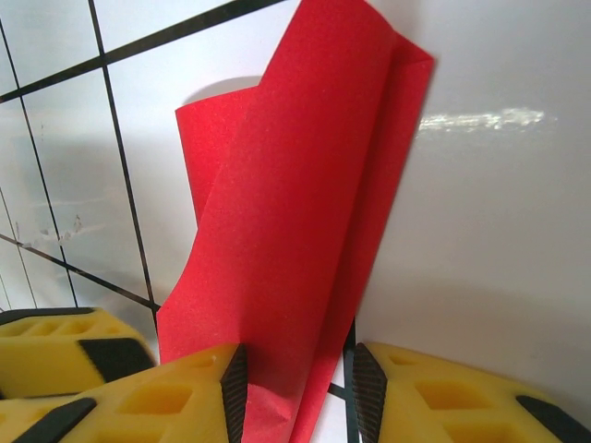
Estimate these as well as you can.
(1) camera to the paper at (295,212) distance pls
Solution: 2.8 in
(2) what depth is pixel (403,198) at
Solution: 2.9 in
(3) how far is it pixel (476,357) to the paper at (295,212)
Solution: 1.8 in
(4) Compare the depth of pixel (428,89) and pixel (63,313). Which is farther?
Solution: pixel (63,313)
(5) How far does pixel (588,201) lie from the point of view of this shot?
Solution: 2.2 in
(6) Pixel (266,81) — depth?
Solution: 2.5 in
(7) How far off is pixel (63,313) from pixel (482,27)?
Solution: 6.4 in
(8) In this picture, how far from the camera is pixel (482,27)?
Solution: 2.3 in
